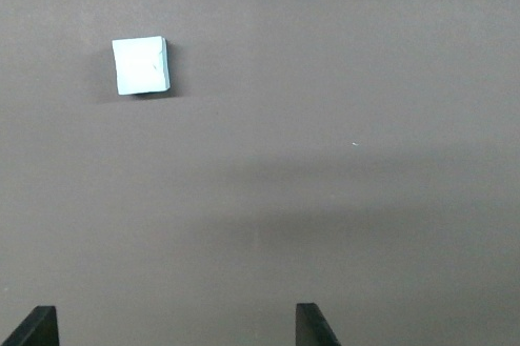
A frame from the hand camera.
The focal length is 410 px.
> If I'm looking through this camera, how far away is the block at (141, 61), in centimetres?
47.6
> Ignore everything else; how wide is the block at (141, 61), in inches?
2.3
